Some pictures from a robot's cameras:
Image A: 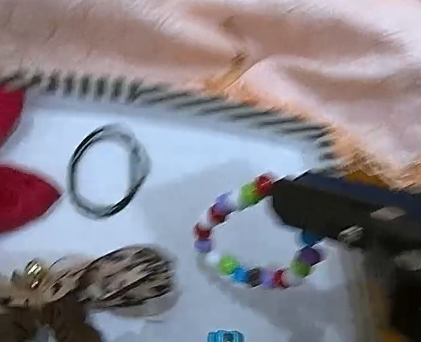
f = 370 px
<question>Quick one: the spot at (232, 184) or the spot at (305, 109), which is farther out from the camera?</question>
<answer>The spot at (305, 109)</answer>
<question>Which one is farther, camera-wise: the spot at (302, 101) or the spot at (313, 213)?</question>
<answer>The spot at (302, 101)</answer>
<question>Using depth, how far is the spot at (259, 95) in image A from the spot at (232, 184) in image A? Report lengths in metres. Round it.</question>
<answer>0.10 m</answer>
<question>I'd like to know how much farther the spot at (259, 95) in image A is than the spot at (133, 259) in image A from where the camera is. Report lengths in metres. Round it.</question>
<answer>0.16 m</answer>
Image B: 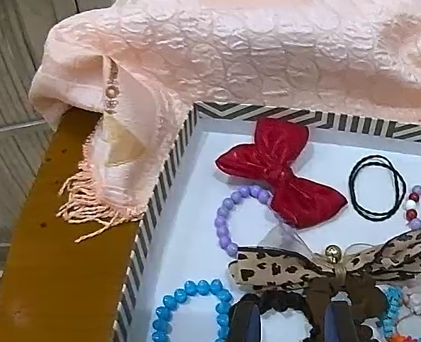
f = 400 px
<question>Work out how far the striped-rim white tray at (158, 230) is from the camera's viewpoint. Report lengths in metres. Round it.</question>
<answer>0.30 m</answer>
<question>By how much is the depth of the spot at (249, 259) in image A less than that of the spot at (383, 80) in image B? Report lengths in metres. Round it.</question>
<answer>0.12 m</answer>
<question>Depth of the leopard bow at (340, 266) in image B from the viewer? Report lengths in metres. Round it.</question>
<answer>0.26 m</answer>
